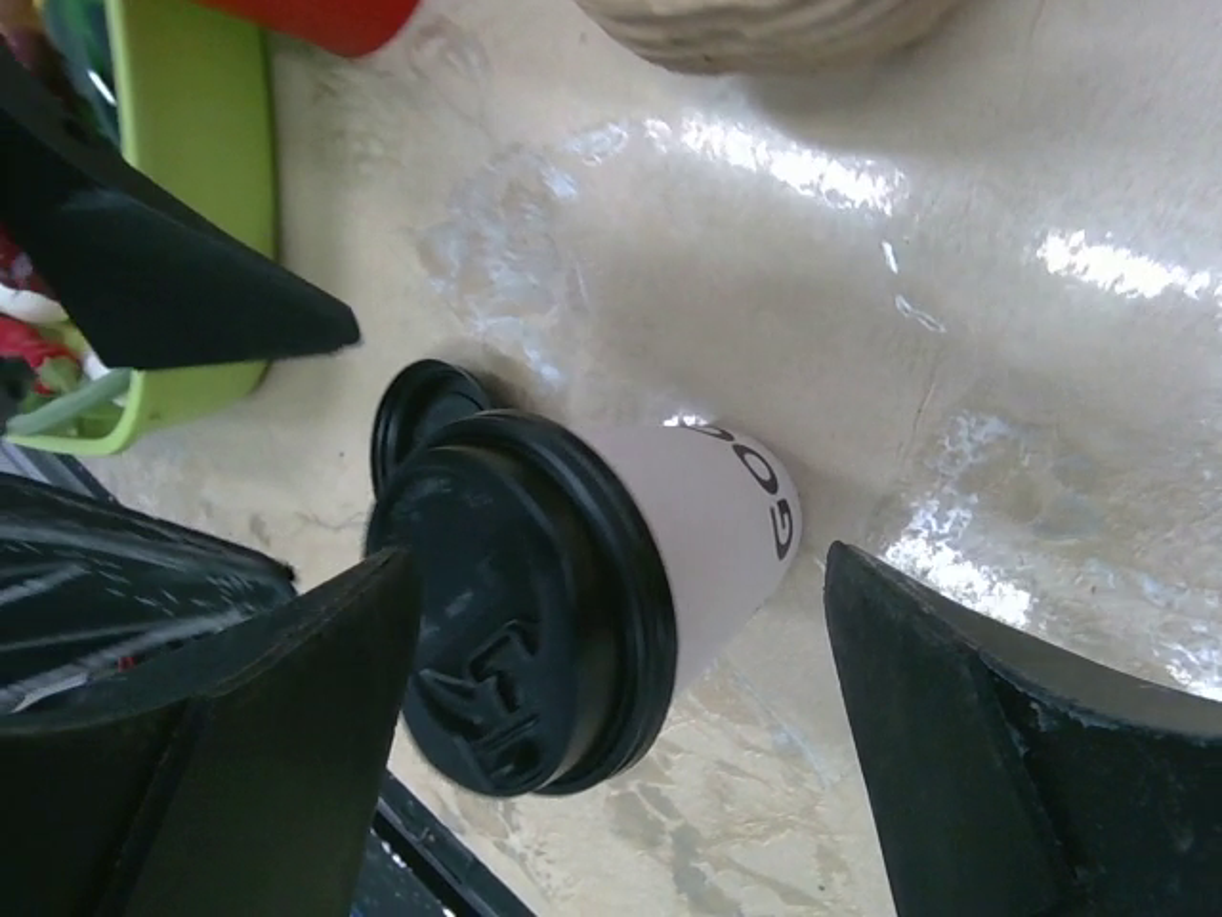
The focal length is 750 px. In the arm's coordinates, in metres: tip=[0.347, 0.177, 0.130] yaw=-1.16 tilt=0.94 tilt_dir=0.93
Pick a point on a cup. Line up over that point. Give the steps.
Cup: pixel (596, 562)
Where the gripper would land: (624, 558)
Offset right in the picture ≈ -0.004 m
Offset up in the picture ≈ -0.001 m
Picture right, in the arm's axes = (cos(yaw), sin(yaw)) = (cos(-1.16), sin(-1.16)) = (0.399, -0.917)
Picture up, in the arm's axes = (-sin(yaw), cos(yaw)) = (0.917, 0.399)
Move = offset right × picture right + offset up × picture up = -0.004 × (0.399, -0.917) + (-0.001) × (0.917, 0.399) = (-0.003, 0.003) m
Target = tip + move = (0.347, 0.177) + (-0.003, 0.003) = (0.344, 0.180) m
Length of the move = √((-0.003)² + 0.003²) = 0.004 m
Lined up before moving (within 0.02 m)? 0.004 < 0.02, so yes
